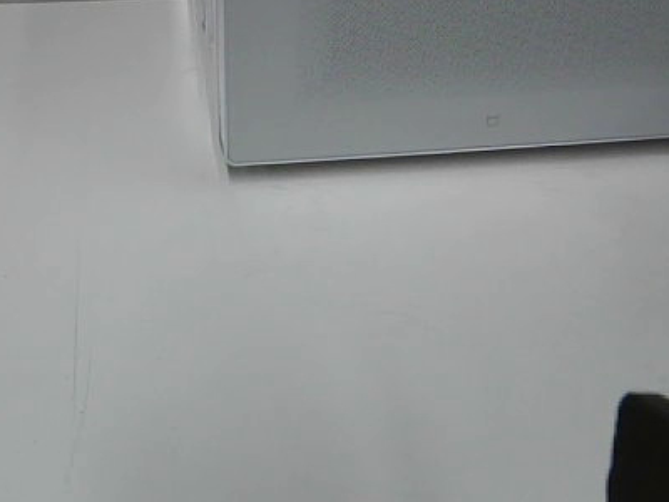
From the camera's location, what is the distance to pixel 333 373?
1.388 ft

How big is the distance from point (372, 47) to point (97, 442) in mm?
248

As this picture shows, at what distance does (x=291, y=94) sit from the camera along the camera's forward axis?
1.498 feet

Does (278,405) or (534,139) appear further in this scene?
(534,139)

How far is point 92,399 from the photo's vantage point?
403 mm

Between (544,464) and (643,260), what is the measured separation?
15.2cm

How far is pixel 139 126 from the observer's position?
542 millimetres

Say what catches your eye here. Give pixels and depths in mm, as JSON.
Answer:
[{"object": "bare white table", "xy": [243, 368], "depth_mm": 421}]

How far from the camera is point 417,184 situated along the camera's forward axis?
0.52 m

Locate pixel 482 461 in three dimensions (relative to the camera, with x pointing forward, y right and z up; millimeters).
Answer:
(397, 69, -98)

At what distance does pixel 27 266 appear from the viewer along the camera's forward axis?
456 millimetres

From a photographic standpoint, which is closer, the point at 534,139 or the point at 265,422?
the point at 265,422

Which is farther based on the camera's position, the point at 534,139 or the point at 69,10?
the point at 69,10

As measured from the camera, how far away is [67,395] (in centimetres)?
40.3

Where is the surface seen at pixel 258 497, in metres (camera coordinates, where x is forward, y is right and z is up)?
(0.377, -0.035, -0.112)

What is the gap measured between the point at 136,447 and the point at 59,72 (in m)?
0.31

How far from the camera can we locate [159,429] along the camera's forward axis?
39.6 cm

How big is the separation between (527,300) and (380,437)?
0.12 m
